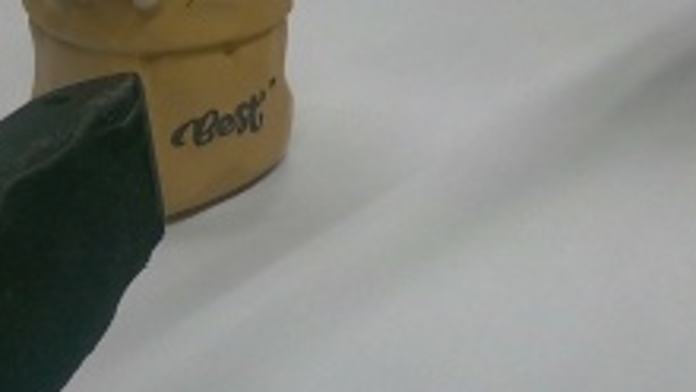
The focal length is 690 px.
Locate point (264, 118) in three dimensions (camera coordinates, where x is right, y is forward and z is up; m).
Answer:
(-0.027, 0.234, 0.026)

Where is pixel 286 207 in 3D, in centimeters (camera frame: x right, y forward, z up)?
(-2.0, 24.1, -0.3)

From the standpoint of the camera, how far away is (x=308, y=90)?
0.312 meters

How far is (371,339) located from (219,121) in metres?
0.081

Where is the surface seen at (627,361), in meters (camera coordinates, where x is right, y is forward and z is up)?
(0.079, 0.188, -0.047)

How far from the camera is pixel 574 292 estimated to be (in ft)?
0.690

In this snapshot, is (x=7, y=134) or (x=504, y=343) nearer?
(x=7, y=134)

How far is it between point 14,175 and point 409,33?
32.0cm

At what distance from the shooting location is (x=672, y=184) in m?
0.259

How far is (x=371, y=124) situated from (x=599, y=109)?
11.1cm

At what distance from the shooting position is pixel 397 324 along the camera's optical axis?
0.654ft

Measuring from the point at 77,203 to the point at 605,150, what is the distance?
9.69 inches

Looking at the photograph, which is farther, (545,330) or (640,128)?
(640,128)

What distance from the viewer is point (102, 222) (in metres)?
0.080

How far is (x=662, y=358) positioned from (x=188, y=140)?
0.153 m

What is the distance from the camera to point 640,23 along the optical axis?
0.402 meters

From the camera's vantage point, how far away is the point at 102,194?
0.080m

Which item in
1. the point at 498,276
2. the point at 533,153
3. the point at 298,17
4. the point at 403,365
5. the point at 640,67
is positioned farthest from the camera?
the point at 298,17

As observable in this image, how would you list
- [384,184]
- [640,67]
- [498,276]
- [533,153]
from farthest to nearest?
[640,67] > [533,153] > [384,184] > [498,276]

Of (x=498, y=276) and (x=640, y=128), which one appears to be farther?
(x=640, y=128)

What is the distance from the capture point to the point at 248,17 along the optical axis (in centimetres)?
20.8

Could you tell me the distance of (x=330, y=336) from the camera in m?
0.195

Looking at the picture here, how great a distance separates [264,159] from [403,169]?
0.053 meters
